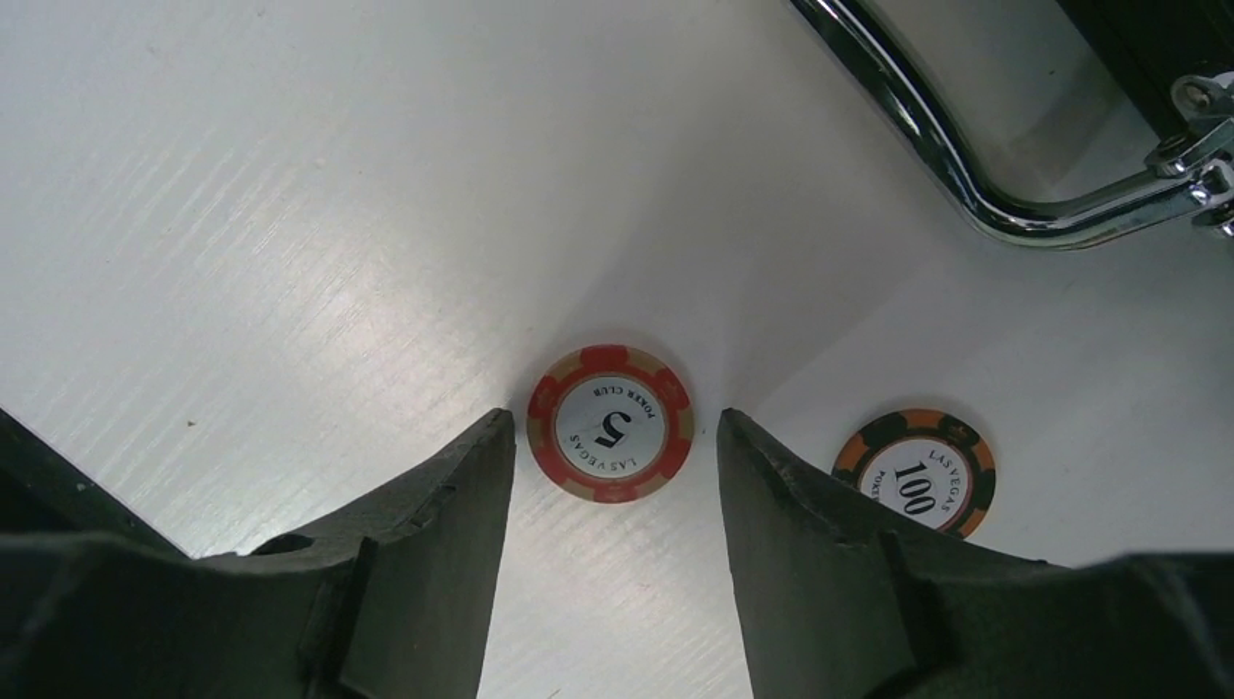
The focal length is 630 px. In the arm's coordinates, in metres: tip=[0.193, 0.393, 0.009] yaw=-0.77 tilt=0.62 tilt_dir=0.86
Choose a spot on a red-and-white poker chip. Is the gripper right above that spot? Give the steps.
Red-and-white poker chip: pixel (610, 414)
Where the gripper would land: (615, 417)
Error right in the image ~ -0.002 m
Error up in the image ~ 0.001 m
Image right, in the arm's axes = (cos(yaw), sin(yaw)) = (cos(-0.77), sin(-0.77)) = (0.718, -0.696)
Image up, in the arm's axes = (-sin(yaw), cos(yaw)) = (0.696, 0.718)
Move = error right * image right + error up * image up = -0.002 * (0.718, -0.696) + 0.001 * (0.696, 0.718) = (-0.001, 0.002) m
New position = tip + move = (0.193, 0.393) + (-0.001, 0.002) = (0.192, 0.395) m
Distance to move = sqrt((-0.001)**2 + 0.002**2) = 0.002 m
Lined up (within 0.02 m)? 0.002 < 0.02, so yes
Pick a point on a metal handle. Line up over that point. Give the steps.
Metal handle: pixel (1180, 188)
Where the gripper would land: (615, 417)
Error right in the image ~ 0.100 m
Error up in the image ~ 0.055 m
Image right, in the arm's axes = (cos(yaw), sin(yaw)) = (cos(-0.77), sin(-0.77)) = (0.718, -0.696)
Image up, in the arm's axes = (-sin(yaw), cos(yaw)) = (0.696, 0.718)
Move = error right * image right + error up * image up = 0.100 * (0.718, -0.696) + 0.055 * (0.696, 0.718) = (0.110, -0.030) m
New position = tip + move = (0.193, 0.393) + (0.110, -0.030) = (0.303, 0.363) m
Distance to move = sqrt(0.110**2 + (-0.030)**2) = 0.114 m
Lined up before the move (within 0.02 m)? 0.114 >= 0.02, so no
